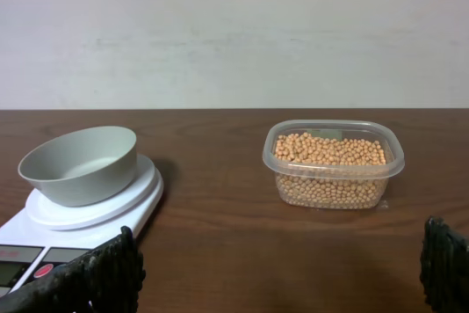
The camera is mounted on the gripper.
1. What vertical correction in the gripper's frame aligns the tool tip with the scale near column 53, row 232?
Shift 0.13 m down.
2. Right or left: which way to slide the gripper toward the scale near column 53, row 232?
Going by the photo, left.
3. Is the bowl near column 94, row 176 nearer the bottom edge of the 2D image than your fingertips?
No.
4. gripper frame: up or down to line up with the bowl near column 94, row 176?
Go down.
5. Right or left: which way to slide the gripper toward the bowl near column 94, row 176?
Going by the photo, left.
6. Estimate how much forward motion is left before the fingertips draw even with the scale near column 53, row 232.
0.17 m from the fingertips.
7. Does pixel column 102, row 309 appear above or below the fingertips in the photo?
In the photo, pixel column 102, row 309 is below the fingertips.
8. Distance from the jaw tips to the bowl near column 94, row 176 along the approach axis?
I'd say 0.18 m.
